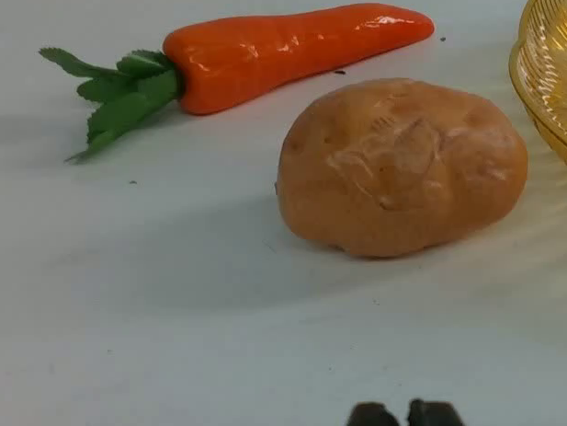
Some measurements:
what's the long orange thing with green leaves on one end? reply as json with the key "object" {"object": "carrot"}
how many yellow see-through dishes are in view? just one
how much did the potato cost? can't tell from the photo
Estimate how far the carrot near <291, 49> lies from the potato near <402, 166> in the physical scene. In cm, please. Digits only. 15.0
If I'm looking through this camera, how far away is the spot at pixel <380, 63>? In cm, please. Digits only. 43.8
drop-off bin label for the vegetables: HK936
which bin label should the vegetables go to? HK936
